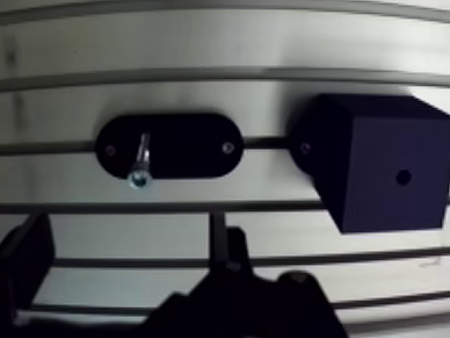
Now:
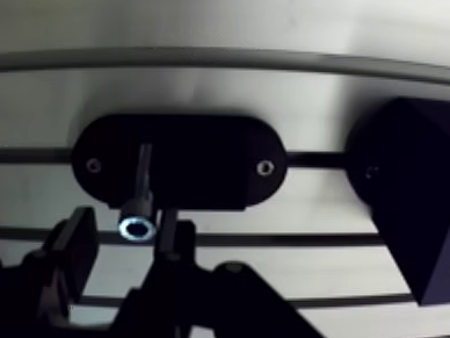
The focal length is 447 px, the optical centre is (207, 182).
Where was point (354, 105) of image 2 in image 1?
[289, 101]
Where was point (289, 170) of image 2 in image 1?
[245, 149]
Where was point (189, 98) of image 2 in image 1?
[174, 102]
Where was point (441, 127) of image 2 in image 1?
[342, 105]
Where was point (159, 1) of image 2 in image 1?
[152, 38]
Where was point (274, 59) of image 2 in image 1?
[231, 74]
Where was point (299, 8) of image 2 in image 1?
[244, 38]
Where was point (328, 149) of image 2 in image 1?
[274, 134]
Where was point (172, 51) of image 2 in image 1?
[162, 72]
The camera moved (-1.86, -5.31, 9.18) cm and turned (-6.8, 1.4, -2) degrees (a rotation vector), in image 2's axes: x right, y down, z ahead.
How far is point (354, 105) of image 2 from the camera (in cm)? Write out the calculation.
Match in image 1: (289, 101)
Lens distortion: too large to triangulate
Depth by eye ≈ 20.8 cm
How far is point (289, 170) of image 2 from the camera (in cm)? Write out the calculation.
Match in image 1: (245, 149)
Lens distortion: small
Corrected for the turn = (245, 149) rotated by (6.8, -1.4, 2) degrees = (237, 96)
Parallax in y = 96 − 170 = -74 px
Pixels from centre = 96 − 182 = -86 px
Depth = (focal length × move down − pixels from centre × move ahead) ÷ parallax = (447 × (-5.31) − (-86) × 9.18) ÷ (-74) = (-2373.57 − (-789.48)) ÷ (-74) = -1584.09 ÷ (-74) = 21.4 cm
